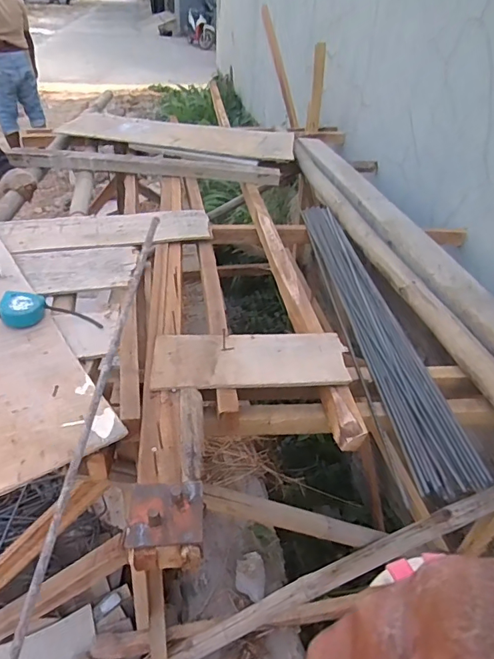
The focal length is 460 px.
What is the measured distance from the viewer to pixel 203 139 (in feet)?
6.849

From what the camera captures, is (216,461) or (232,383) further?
(216,461)

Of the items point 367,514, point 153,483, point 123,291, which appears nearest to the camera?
point 153,483

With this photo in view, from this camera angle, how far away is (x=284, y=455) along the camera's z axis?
2620mm

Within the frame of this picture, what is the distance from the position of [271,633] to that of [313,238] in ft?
4.030

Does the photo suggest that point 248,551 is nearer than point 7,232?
No

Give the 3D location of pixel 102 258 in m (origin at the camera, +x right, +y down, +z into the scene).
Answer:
(-0.366, -0.180, 1.167)

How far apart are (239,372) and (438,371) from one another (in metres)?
0.489

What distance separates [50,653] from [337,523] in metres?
0.903

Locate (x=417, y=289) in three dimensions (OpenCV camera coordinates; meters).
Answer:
(0.432, -0.102, 1.161)

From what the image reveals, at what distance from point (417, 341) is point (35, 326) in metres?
1.625

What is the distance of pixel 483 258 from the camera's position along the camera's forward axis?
1.657 m

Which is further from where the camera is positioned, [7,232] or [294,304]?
[7,232]

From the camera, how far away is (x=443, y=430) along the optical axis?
2.783ft

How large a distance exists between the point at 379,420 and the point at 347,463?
1769mm

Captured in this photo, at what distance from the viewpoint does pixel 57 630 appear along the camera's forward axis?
1.344 meters

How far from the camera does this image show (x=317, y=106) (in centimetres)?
258.8

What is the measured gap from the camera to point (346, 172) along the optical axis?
1.831 metres

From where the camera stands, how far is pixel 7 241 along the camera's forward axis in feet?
4.000

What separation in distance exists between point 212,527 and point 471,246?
1.403 meters

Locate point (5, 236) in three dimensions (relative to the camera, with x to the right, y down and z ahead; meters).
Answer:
(-0.652, -0.252, 1.247)

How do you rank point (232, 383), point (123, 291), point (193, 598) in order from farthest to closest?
1. point (193, 598)
2. point (123, 291)
3. point (232, 383)

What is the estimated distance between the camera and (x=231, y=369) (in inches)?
33.33
